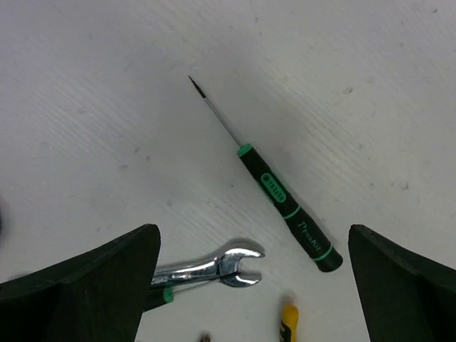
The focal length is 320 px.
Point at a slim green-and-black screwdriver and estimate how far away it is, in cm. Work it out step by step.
Location: (283, 207)
Opposite edges: (191, 79), (334, 269)
Size in the image = √((334 - 191)² + (269 - 79)²) = 238 px
Actual size ≈ 14.6 cm
Distance = focal length × actual size / size in the image = 320 × 14.6 / 238 = 19.6 cm
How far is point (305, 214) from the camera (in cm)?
20.2
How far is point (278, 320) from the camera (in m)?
0.235
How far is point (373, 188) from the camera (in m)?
0.210
